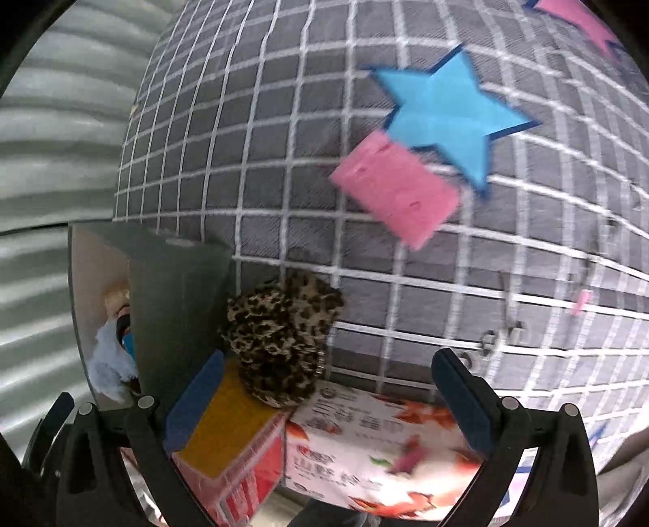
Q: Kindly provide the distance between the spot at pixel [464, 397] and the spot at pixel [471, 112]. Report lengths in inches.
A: Approximately 6.9 inches.
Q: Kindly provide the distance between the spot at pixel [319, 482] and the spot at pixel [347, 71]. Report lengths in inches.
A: Approximately 12.4 inches.
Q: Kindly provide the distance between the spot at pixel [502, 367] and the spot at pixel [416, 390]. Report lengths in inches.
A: Approximately 2.8 inches.
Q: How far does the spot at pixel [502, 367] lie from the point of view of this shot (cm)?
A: Approximately 14.9 centimeters.
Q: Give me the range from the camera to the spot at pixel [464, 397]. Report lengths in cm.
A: Approximately 7.4 centimeters.
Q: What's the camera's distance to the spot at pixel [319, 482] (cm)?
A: Approximately 14.1 centimeters.
